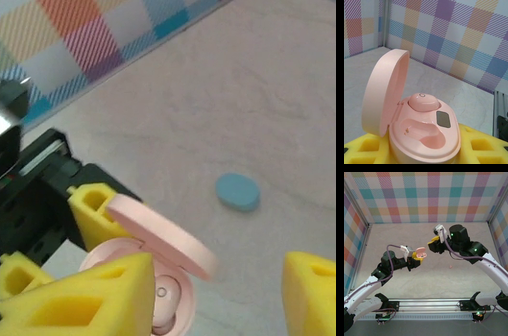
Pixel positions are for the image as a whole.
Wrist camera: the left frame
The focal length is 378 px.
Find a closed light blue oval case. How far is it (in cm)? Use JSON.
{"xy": [238, 192], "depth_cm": 48.5}
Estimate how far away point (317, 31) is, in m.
0.68
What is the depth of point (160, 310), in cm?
16.2
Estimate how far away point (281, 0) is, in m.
0.75
